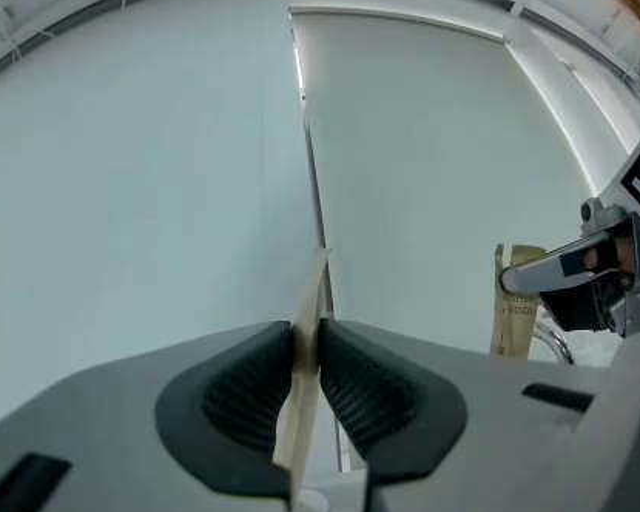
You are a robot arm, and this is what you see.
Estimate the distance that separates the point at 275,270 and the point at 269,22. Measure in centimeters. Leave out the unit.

93.5

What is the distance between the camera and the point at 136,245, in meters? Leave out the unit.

0.414

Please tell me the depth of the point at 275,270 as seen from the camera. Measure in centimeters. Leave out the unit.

43.1

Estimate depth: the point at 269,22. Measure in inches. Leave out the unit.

23.7

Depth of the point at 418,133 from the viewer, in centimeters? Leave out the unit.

71.0

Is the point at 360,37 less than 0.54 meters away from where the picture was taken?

no

